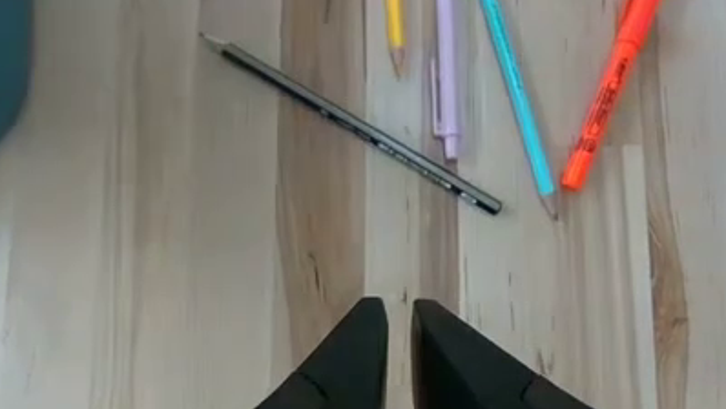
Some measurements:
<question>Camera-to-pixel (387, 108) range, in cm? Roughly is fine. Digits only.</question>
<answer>29</answer>
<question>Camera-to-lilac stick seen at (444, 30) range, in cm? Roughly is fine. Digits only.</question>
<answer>29</answer>
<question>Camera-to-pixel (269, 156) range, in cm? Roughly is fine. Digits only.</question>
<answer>29</answer>
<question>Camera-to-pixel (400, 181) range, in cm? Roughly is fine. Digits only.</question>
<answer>29</answer>
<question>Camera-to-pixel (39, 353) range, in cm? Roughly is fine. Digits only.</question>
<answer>28</answer>
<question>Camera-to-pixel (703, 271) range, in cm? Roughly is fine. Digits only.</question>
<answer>28</answer>
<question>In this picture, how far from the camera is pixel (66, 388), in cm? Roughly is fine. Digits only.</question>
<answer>28</answer>
